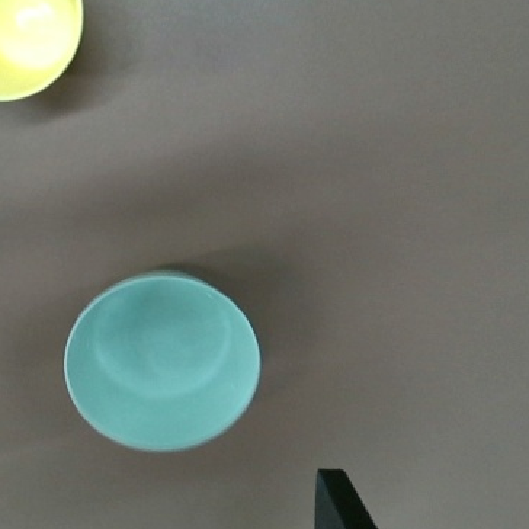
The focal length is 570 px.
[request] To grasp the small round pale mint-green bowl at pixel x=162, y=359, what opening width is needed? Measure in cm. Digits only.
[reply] 11.9
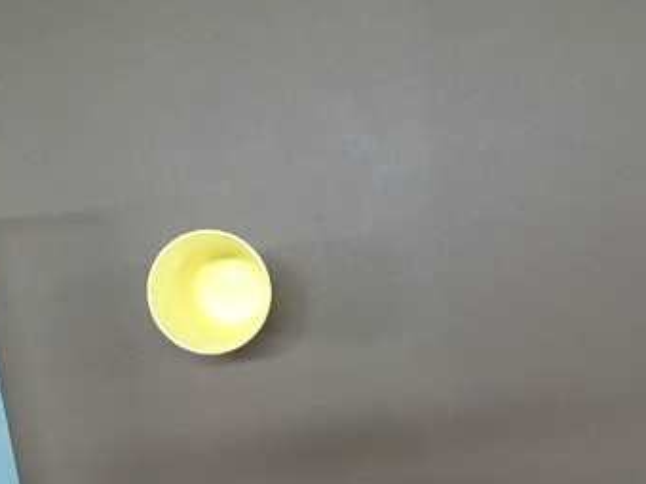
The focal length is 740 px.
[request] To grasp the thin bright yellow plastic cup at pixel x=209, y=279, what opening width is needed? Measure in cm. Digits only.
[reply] 8.3
